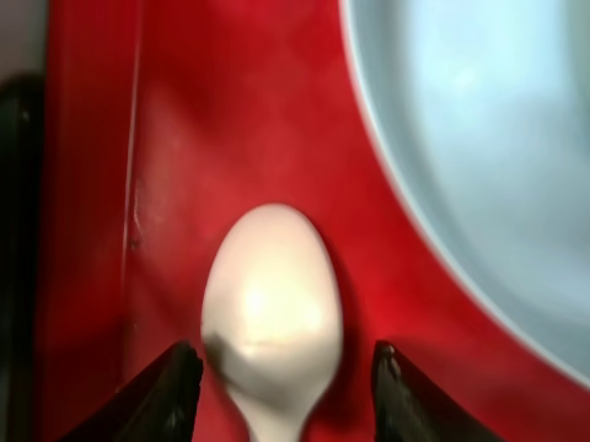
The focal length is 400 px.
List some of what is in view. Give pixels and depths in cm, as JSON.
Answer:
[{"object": "spoon bowl", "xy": [269, 295], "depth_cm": 9.3}, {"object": "light blue plate", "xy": [508, 184], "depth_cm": 8.8}]

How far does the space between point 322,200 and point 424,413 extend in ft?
0.175

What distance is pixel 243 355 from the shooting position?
0.093m

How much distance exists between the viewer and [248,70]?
10.2cm

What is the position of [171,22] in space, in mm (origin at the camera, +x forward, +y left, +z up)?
(104, 33, 53)

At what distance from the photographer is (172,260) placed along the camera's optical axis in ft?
0.347

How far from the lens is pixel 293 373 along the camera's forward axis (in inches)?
3.63

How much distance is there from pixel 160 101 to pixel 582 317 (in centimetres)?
11.2

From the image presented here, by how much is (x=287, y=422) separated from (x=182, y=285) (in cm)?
4.3

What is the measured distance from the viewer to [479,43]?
0.293 ft

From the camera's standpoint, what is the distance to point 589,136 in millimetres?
87

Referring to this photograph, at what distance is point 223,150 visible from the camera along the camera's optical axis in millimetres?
103

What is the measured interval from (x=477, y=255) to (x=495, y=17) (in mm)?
53

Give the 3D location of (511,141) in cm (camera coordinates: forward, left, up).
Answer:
(8.8, -4.8, 1.7)

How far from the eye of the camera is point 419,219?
3.40 inches
